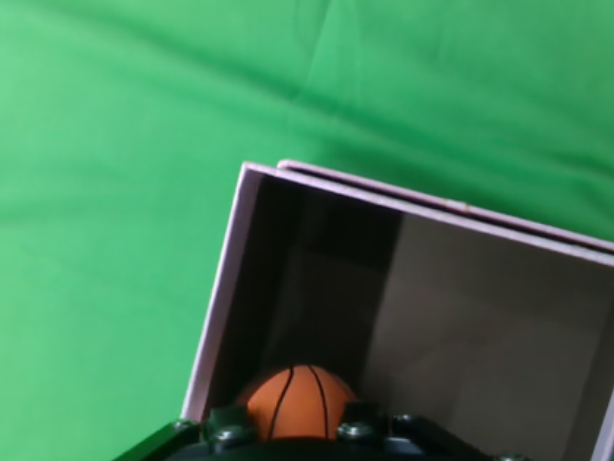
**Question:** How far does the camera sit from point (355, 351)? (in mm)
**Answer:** 303

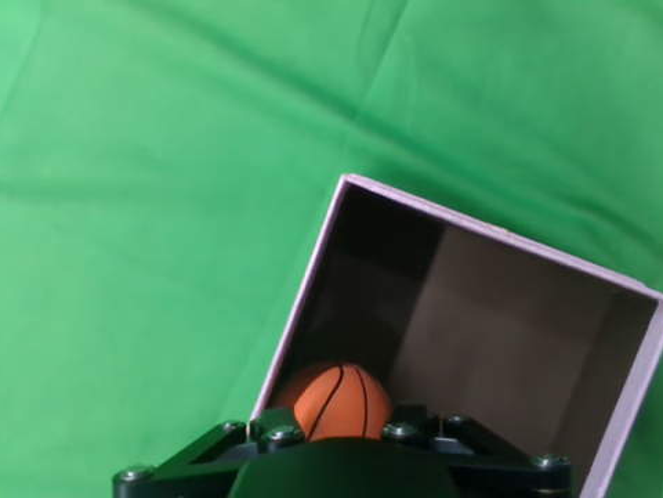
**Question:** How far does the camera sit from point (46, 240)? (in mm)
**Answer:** 341

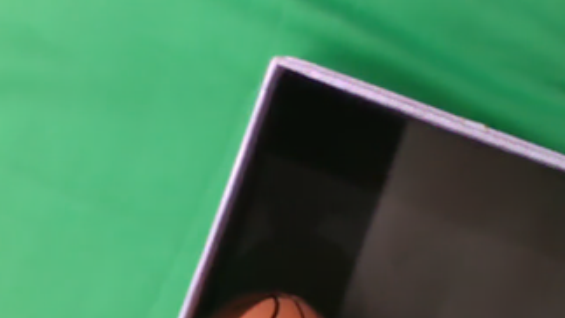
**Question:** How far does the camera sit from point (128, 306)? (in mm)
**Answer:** 337

